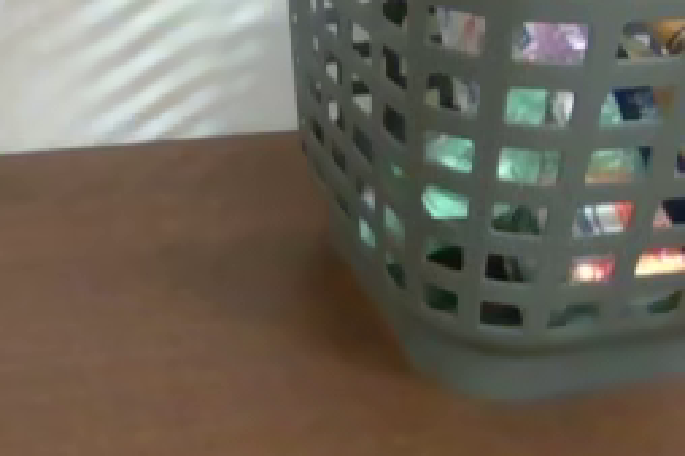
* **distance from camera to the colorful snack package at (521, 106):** 29.9 cm
